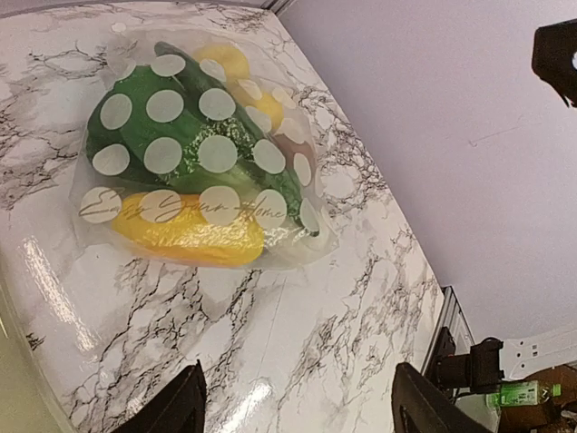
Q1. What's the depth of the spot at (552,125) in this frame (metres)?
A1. 0.369 metres

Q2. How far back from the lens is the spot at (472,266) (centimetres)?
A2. 56.6 centimetres

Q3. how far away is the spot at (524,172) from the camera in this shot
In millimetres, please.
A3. 431 millimetres

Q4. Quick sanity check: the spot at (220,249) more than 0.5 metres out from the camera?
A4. no

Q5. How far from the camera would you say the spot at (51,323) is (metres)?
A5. 0.165 metres

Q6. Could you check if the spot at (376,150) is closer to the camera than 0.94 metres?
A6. yes

